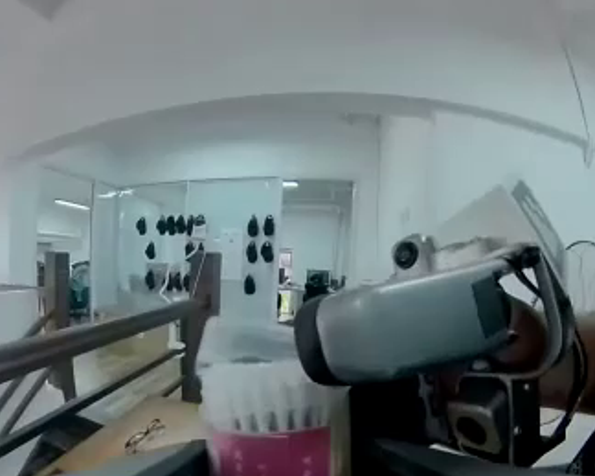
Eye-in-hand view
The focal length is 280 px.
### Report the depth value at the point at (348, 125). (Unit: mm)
3562 mm

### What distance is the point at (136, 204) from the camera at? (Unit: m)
3.778 m

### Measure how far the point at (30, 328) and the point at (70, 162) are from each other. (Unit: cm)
237.3 cm

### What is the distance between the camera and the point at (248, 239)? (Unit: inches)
139.6 in

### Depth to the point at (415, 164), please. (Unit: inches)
73.7 in

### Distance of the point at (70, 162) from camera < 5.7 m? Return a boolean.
true

